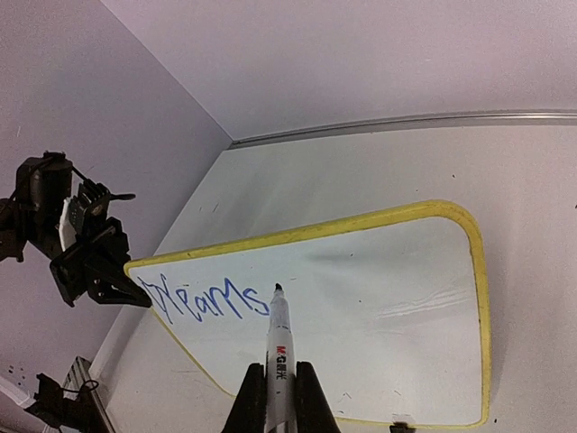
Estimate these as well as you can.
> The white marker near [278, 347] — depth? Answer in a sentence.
Its depth is about 4.0 inches.
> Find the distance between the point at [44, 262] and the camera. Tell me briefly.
Somewhere near 22.5 inches.
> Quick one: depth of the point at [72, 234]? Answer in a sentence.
The camera is 10.8 inches from the point at [72, 234].
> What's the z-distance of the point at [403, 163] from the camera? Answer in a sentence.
The camera is 17.1 inches from the point at [403, 163].
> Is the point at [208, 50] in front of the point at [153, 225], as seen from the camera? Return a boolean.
true
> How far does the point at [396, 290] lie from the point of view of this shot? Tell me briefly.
Somewhere near 5.9 inches.
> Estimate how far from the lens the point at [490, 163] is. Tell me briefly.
13.4 inches, roughly.
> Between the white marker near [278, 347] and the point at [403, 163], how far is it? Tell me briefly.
~15.8 inches
